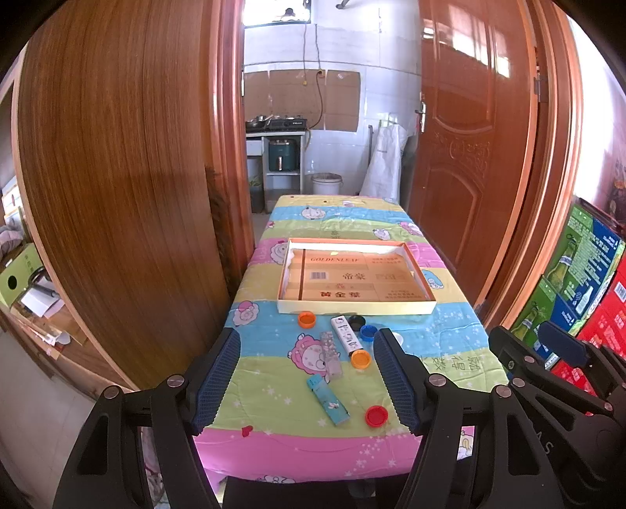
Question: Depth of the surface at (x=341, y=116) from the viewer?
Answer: 201.8 cm.

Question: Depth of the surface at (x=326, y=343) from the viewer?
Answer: 35.8 cm.

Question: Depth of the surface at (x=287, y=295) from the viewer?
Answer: 45.8 cm.

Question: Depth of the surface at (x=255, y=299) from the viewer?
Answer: 45.9 cm.

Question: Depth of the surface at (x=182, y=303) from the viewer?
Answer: 30.7 cm.

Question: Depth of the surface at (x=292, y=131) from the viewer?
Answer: 167.1 cm.

